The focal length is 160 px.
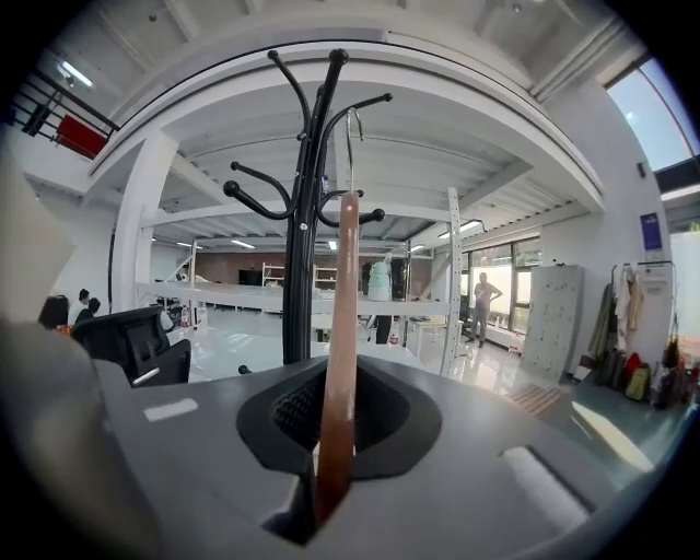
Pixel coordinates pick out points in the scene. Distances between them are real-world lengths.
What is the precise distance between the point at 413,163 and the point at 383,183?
0.551 m

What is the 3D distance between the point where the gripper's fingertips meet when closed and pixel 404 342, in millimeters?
1255

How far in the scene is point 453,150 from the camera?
1.298 m

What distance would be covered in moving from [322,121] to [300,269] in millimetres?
310

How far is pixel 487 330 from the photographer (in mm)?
3370

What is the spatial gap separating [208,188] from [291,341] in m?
2.789

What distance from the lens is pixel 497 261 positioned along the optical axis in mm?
3323

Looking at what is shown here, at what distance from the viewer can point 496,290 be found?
125.44 inches

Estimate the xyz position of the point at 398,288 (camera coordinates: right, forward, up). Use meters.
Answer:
(0.217, 0.711, -0.057)

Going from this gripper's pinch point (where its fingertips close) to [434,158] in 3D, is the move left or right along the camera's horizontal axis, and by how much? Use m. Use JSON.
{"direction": "right", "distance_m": 0.933}

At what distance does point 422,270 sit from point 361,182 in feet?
10.241

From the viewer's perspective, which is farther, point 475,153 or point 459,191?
point 459,191

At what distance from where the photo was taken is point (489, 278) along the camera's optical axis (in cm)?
355.1

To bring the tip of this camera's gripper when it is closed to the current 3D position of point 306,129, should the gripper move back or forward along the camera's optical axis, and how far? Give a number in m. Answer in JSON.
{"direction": "forward", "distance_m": 0.150}

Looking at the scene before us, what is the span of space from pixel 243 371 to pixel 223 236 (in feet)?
4.387

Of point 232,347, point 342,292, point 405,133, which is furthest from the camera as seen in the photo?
point 405,133

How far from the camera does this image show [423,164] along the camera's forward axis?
1.604 metres

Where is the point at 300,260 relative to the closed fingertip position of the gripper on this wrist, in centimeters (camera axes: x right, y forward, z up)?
(-7.3, 15.4, 7.6)

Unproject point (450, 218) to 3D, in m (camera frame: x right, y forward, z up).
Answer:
(0.460, 0.668, 0.261)

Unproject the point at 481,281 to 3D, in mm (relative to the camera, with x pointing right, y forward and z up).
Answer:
(3185, 3366, -155)

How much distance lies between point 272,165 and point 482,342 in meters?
5.265

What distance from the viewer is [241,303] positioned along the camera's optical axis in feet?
2.060

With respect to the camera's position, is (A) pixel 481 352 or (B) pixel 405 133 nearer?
(B) pixel 405 133

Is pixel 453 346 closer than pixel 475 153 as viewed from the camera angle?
Yes

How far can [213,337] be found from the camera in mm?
1071

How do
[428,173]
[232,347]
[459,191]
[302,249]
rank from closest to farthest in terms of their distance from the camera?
[302,249] < [232,347] < [428,173] < [459,191]

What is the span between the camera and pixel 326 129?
10.83 inches
